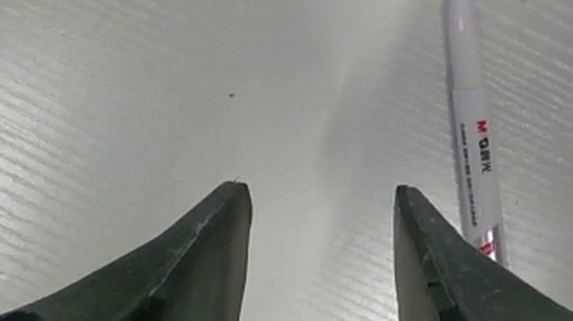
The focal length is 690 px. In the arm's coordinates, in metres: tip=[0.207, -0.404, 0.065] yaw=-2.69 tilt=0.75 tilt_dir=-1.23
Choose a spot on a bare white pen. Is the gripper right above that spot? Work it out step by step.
Bare white pen: at (481, 203)
Where the gripper would land: (339, 163)
Error right in the picture ≈ 0.043 m
Error up in the picture ≈ -0.013 m
Picture right, in the arm's axes = (cos(yaw), sin(yaw)) = (cos(-2.69), sin(-2.69)) = (-0.900, -0.436)
Picture up, in the arm's axes = (-sin(yaw), cos(yaw)) = (0.436, -0.900)
Move = error right · picture right + error up · picture up = 0.043 · (-0.900, -0.436) + (-0.013) · (0.436, -0.900) = (-0.044, -0.007) m
Goal = tip + move = (0.207, -0.404) + (-0.044, -0.007) = (0.163, -0.411) m
Length of the move = √((-0.044)² + (-0.007)²) = 0.045 m
Lined up (within 0.02 m)? 0.045 ≥ 0.02, so no
